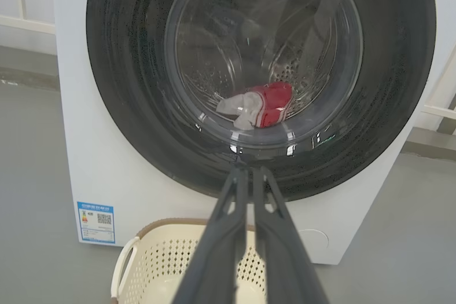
Query: Can you tell me which is farther away, the washing machine at (210,11) or the sticker at (95,214)?
Result: The sticker
Query: Wider than 3 centimetres? I mean the sticker at (95,214). Answer yes or no.
Result: Yes
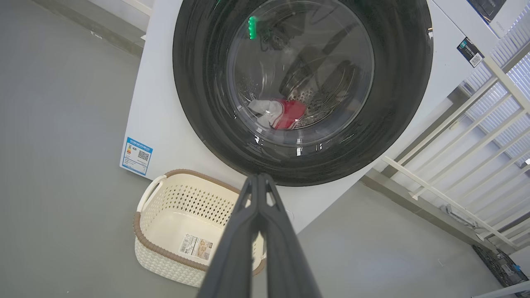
Query: Can you tell me which is farther away, the cream basket at (184,208) or the washing machine at (287,86)?
Result: The cream basket
